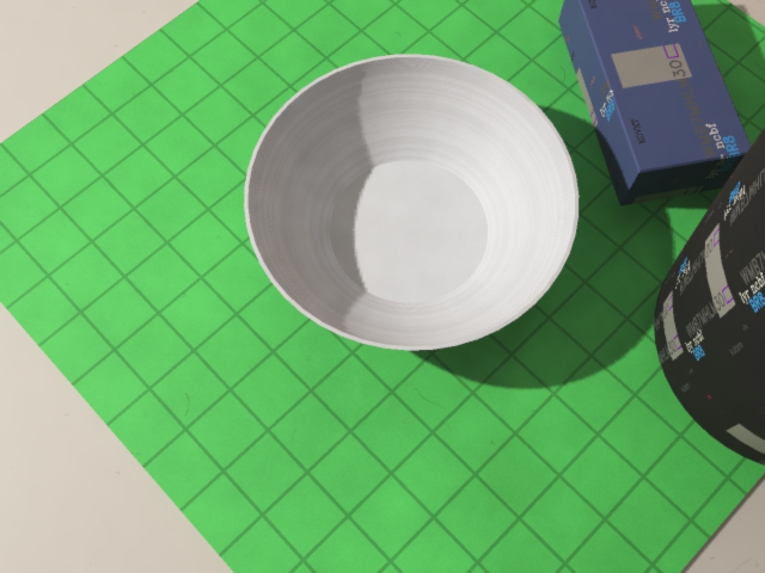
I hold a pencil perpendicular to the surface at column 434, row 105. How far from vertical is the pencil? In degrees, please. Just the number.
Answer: 47
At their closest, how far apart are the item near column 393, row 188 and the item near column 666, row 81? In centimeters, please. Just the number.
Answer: 3.0
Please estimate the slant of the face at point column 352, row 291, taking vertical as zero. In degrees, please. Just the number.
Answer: 50
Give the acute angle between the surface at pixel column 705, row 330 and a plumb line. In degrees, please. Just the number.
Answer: 2
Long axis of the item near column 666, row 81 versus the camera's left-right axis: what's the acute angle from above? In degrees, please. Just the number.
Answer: 79
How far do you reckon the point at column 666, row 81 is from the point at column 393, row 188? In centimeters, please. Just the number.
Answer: 13.1
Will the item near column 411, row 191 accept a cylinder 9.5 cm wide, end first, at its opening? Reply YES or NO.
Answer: YES
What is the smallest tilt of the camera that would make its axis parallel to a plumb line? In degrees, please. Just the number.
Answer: 22
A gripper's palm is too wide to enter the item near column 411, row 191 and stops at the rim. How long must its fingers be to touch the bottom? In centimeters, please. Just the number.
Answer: 3.6
